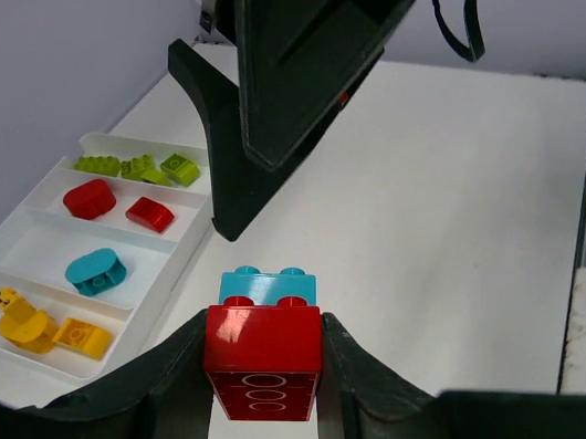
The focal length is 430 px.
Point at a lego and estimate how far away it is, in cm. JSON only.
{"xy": [96, 271], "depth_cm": 50.0}
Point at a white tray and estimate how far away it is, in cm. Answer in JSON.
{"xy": [24, 257], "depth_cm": 57.5}
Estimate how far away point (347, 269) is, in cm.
49.3
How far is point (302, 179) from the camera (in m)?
0.587
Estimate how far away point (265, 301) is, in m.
0.134
